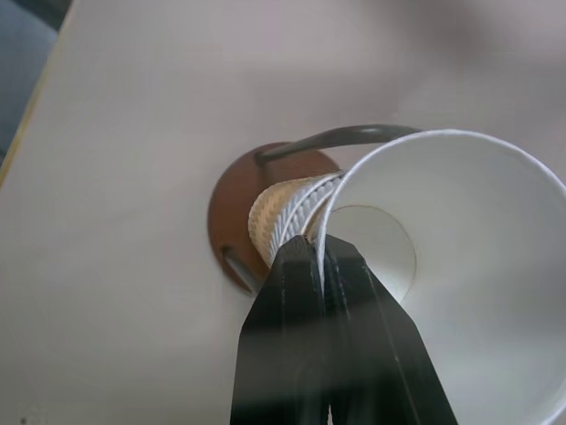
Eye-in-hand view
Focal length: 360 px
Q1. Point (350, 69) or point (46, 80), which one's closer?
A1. Point (46, 80)

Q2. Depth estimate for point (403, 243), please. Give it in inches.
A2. 6.1 inches

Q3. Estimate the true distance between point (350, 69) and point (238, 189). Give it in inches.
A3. 4.7 inches

